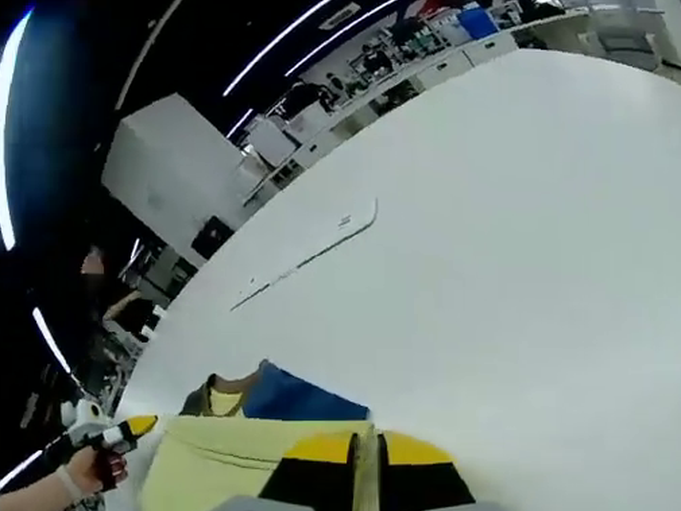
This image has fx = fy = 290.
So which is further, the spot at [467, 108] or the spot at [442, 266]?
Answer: spot at [467, 108]
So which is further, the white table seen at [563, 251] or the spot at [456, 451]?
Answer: white table seen at [563, 251]
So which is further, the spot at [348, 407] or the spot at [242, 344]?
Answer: spot at [242, 344]
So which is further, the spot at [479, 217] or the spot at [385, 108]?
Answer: spot at [385, 108]
